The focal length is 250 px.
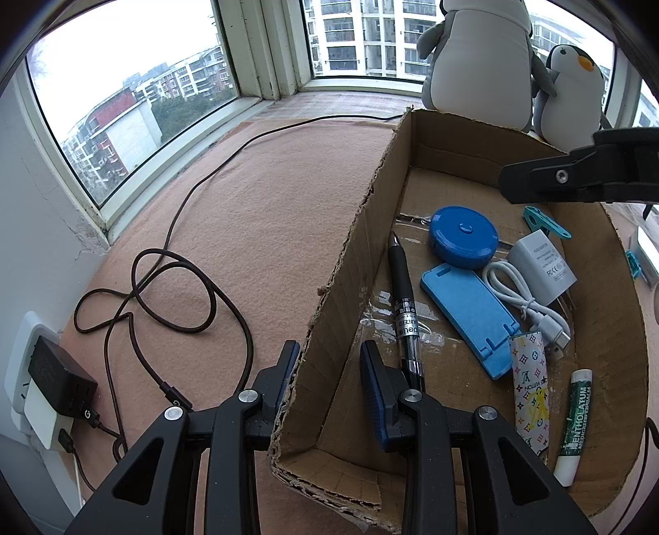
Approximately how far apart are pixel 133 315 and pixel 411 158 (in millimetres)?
281

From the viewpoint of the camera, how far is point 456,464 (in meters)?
0.09

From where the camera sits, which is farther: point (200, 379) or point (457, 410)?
point (200, 379)

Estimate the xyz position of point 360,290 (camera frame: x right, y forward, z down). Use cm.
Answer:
(1.5, 12.5, 0.5)

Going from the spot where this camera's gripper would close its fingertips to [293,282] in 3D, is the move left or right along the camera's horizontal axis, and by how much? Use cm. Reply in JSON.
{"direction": "left", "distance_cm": 2.4}

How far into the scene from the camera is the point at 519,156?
0.533ft

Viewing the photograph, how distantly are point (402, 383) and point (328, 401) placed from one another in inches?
1.55

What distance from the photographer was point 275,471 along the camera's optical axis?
57 mm

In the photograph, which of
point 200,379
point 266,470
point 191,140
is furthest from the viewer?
point 191,140

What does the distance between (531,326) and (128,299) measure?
30.4cm

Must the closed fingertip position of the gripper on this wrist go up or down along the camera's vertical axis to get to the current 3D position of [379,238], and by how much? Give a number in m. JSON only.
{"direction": "up", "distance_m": 0.059}

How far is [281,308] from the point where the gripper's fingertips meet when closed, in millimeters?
44

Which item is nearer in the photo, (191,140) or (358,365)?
(358,365)

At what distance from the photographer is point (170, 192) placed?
0.848 ft

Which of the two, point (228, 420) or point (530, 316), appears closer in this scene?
point (228, 420)

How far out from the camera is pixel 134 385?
131 mm

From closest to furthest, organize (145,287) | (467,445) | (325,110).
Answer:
(467,445), (145,287), (325,110)

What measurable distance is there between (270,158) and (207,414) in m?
0.27

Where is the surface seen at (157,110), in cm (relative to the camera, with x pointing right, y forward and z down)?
(-27.2, 25.7, -26.5)

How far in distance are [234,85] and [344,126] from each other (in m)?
0.29

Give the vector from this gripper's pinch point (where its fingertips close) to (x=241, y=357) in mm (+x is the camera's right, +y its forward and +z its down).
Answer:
(-53, 10, 11)

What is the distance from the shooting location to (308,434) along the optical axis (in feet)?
0.29

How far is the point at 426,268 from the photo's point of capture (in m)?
0.16

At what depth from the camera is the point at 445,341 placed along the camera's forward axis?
127 mm

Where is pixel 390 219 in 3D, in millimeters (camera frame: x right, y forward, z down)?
(41, 170, -42)

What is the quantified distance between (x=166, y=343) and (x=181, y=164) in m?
0.28

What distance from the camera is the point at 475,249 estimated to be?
0.456 ft
